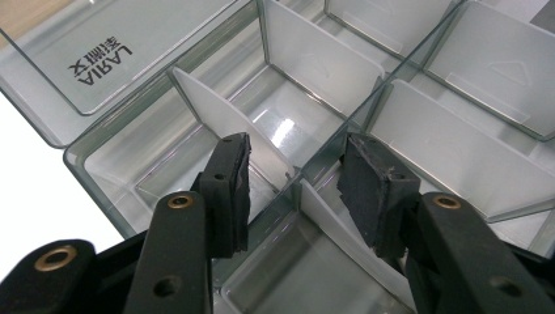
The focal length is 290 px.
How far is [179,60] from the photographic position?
0.109 metres

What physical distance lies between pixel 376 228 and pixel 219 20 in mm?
155

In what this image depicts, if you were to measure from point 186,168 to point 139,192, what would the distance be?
0.95 inches

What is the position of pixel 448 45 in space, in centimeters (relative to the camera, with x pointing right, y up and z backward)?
(7.7, 5.0, -12.7)

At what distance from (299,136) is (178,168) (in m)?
0.060

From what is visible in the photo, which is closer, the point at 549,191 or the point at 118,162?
the point at 549,191

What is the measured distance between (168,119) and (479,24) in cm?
14.5

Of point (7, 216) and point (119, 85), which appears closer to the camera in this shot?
point (7, 216)

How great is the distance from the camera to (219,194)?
0.072 meters

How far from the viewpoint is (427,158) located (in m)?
0.117

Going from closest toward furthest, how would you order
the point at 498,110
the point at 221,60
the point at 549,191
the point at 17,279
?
1. the point at 17,279
2. the point at 549,191
3. the point at 498,110
4. the point at 221,60

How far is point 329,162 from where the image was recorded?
10.5cm

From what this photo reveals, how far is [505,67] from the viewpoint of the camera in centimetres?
11.6

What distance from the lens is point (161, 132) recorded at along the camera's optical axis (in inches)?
5.66

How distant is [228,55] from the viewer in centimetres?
16.0

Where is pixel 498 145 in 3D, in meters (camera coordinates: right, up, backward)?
(0.068, 0.003, -0.086)

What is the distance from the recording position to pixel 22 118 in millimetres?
155

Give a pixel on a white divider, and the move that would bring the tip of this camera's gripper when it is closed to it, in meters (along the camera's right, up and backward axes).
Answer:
[229,124], offset (-0.028, 0.014, 0.005)
